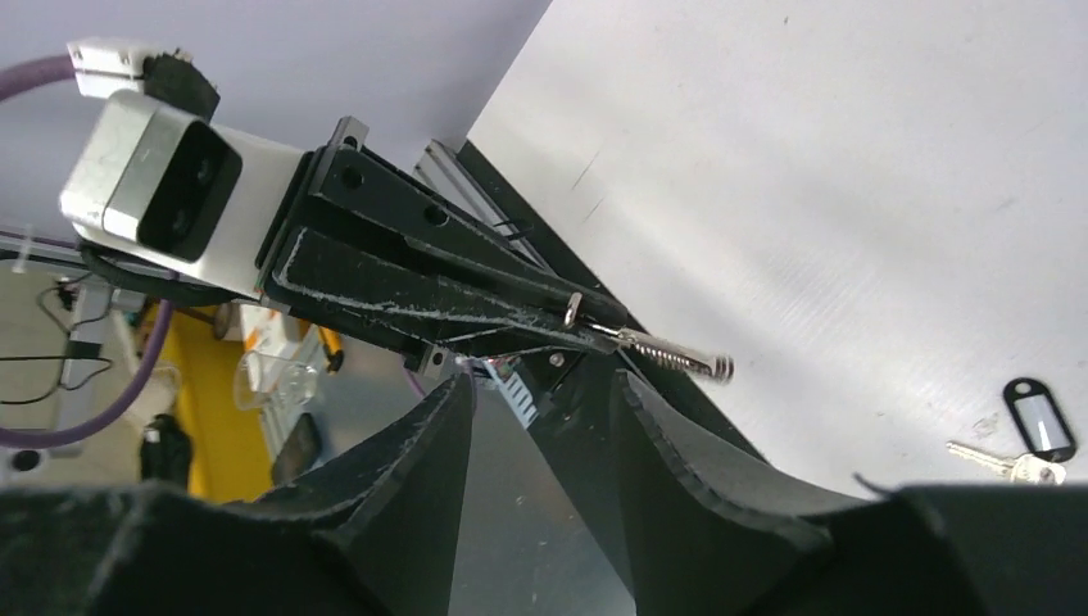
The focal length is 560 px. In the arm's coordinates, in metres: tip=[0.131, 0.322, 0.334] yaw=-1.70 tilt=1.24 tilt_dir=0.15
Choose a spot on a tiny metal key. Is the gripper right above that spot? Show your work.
Tiny metal key: pixel (1025, 469)
Spot straight below the gripper: (834, 427)
Gap right in the image ≈ 0.098 m
Gap up in the image ≈ -0.028 m
Image right, in the arm's axes = (cos(yaw), sin(yaw)) = (cos(-1.70), sin(-1.70)) = (-0.129, -0.992)
Image up, in the arm's axes = (-sin(yaw), cos(yaw)) = (0.992, -0.129)
Move = gap right · image right + gap up · image up = 0.098 · (-0.129, -0.992) + (-0.028) · (0.992, -0.129) = (-0.040, -0.094) m
Goal = tip + move = (0.131, 0.322) + (-0.040, -0.094) = (0.091, 0.228) m
Length of the move = √((-0.040)² + (-0.094)²) = 0.102 m
Lined up (within 0.02 m)? 0.102 ≥ 0.02, so no
